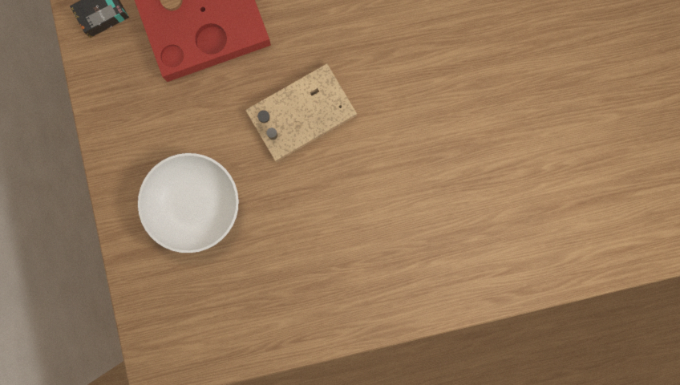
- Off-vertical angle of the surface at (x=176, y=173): 52 degrees
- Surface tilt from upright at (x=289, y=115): 90 degrees
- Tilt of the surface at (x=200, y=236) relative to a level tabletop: 36 degrees
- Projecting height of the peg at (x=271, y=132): 0.021 meters
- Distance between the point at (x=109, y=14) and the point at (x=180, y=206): 0.275 meters
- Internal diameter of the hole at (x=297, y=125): 0.012 meters
